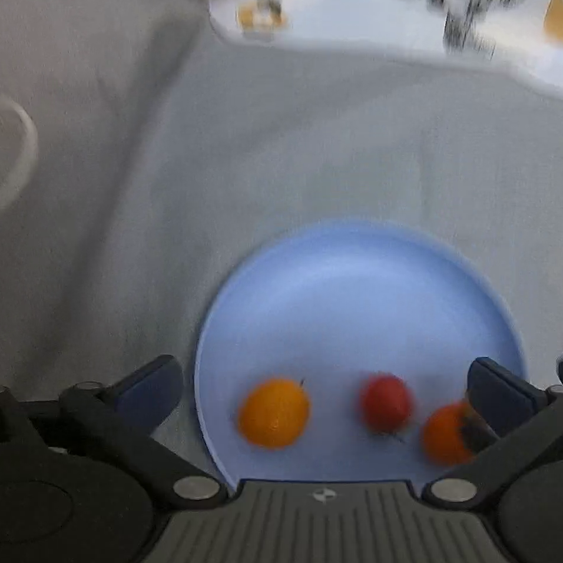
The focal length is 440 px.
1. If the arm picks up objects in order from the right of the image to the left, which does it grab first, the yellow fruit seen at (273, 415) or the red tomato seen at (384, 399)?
the red tomato
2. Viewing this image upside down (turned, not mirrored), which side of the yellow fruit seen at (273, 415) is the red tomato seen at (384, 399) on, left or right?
left
